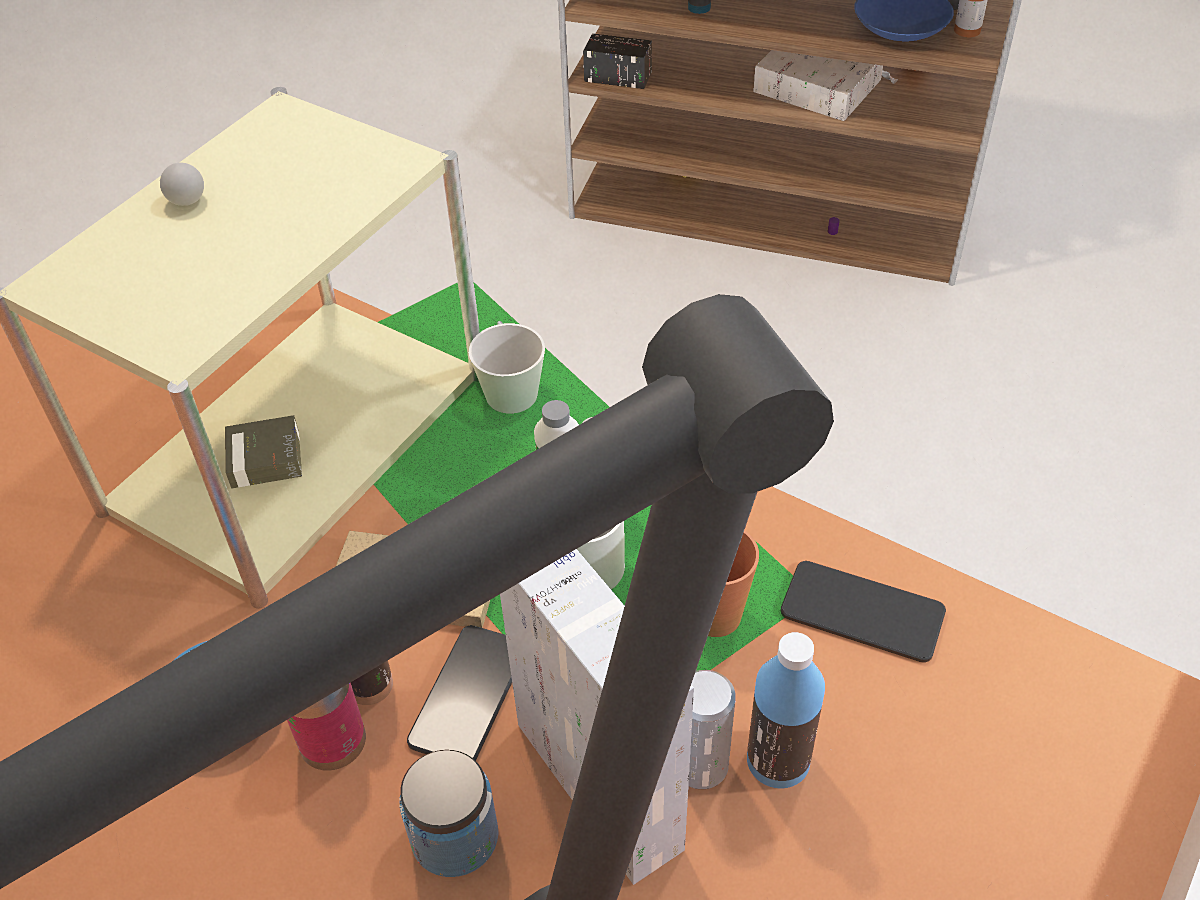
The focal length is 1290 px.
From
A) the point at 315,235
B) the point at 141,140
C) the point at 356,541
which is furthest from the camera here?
the point at 141,140

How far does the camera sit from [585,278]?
8.833ft

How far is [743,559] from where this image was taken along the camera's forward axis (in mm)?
1317

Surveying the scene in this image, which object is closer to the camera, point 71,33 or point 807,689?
point 807,689

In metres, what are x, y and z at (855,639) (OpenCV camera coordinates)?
(0.263, 0.195, 1.331)

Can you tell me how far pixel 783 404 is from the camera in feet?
1.947

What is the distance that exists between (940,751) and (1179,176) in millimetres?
2090

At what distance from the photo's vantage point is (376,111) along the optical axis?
3121mm

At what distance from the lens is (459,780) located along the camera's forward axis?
113.3cm

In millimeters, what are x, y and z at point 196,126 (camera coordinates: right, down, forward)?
(-967, -775, 3097)

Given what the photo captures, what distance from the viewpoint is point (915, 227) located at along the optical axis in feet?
9.029

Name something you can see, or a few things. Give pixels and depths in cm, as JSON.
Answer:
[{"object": "cup", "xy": [508, 358], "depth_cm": 158.5}, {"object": "phone", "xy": [465, 695], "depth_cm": 129.4}]

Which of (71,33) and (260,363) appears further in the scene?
(71,33)

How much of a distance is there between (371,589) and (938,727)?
830 millimetres

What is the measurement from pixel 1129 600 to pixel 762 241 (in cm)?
106.0

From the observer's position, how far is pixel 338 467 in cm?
149.0

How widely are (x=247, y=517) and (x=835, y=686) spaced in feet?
2.187

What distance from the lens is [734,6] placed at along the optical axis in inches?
97.12
